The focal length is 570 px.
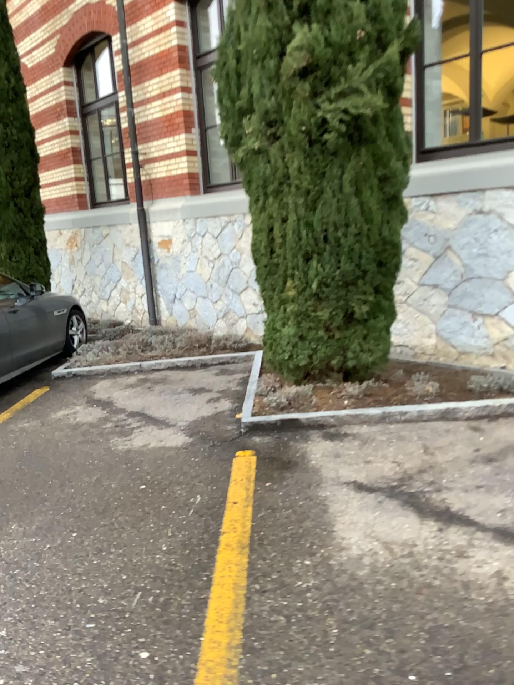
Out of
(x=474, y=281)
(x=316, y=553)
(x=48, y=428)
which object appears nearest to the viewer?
(x=316, y=553)

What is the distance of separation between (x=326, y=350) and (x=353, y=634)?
243 cm

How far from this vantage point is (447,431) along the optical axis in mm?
3684

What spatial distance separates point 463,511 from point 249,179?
103 inches

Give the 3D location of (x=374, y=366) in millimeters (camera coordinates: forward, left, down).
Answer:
(4414, -928, 247)

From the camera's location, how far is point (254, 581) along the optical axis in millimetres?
2330

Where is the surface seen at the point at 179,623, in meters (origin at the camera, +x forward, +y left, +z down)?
(2.12, 0.29, 1.08)

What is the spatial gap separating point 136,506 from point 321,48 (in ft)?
9.76

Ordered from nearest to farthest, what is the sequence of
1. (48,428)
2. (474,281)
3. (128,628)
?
(128,628), (48,428), (474,281)

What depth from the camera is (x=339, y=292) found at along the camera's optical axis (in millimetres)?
4070

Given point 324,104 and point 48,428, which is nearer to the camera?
point 324,104

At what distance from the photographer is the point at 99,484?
11.2ft

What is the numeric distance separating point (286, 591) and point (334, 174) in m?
2.64

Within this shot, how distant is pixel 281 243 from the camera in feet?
13.4

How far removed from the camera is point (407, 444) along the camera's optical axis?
356cm

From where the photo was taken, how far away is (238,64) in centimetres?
394

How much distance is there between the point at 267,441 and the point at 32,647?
2.03m

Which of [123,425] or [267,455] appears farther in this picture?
[123,425]

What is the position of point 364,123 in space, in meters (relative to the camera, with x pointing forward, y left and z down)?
(3.82, -0.73, -1.43)

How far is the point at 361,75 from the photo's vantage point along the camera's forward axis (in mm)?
3559

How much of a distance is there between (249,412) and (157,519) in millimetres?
1365

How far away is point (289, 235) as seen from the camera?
4004mm

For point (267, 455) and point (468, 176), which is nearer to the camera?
point (267, 455)
